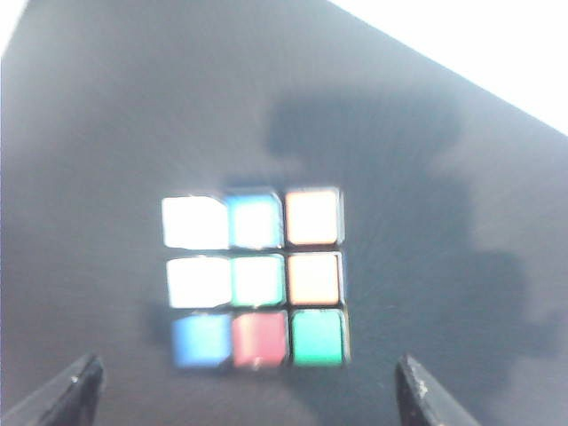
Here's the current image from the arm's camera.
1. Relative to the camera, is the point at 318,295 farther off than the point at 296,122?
No.
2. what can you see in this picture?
a blurry, overexposed three-by-three grid of colored squares sits on a dark surface, with gripper tips poking in at the bottom corners.
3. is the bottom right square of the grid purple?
no, the bottom right square is green.
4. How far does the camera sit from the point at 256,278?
I'd say 13.8 centimetres.
